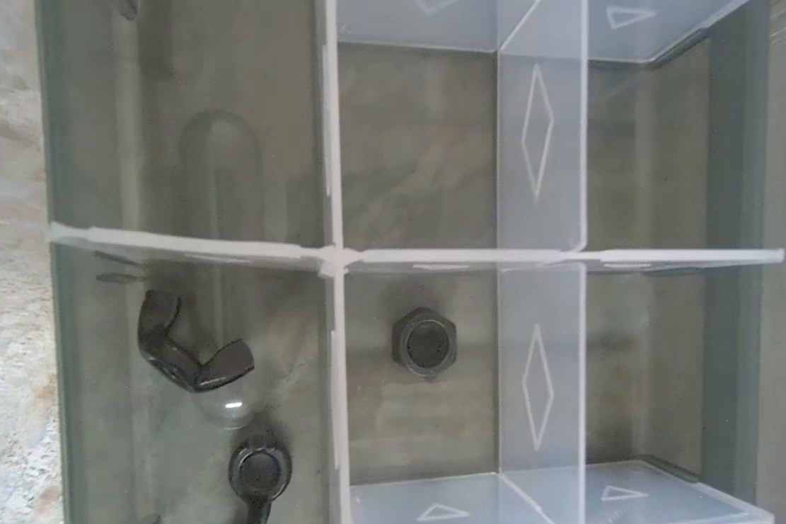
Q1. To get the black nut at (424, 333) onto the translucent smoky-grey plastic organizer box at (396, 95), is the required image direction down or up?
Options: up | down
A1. up

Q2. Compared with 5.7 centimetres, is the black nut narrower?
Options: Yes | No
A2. Yes

